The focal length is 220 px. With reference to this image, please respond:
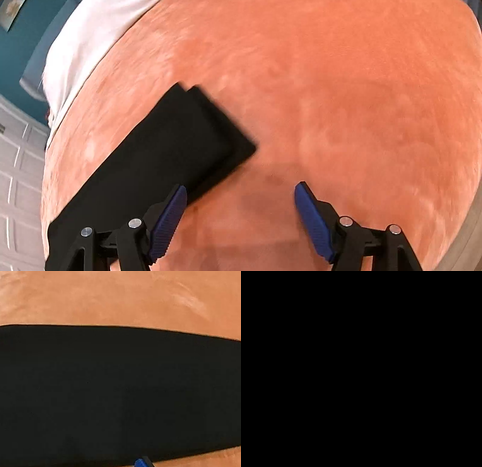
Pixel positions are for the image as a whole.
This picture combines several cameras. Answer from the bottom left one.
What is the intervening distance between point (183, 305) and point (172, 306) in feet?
0.076

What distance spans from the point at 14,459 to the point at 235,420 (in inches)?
10.77

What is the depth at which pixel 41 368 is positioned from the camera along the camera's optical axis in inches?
10.76

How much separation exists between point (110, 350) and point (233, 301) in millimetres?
302

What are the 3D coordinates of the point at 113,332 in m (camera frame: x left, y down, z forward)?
(0.009, -0.052, 0.314)

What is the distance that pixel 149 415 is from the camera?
24.6 cm

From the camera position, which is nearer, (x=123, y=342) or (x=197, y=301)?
(x=123, y=342)

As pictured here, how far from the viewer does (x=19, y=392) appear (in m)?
0.253

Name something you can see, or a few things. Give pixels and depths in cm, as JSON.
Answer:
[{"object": "orange plush bed cover", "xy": [110, 282], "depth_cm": 41.3}]

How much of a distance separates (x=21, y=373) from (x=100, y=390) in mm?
109

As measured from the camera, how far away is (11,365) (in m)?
0.275

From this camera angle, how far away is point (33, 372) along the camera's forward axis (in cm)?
27.0

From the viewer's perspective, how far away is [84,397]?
25.4 cm

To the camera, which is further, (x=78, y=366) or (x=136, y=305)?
(x=136, y=305)

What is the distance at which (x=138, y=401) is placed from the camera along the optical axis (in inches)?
10.02

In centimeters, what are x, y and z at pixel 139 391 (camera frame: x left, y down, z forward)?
(-2.3, 2.6, 26.2)

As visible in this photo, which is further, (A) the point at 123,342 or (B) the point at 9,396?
(A) the point at 123,342

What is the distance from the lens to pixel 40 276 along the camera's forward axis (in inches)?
17.39
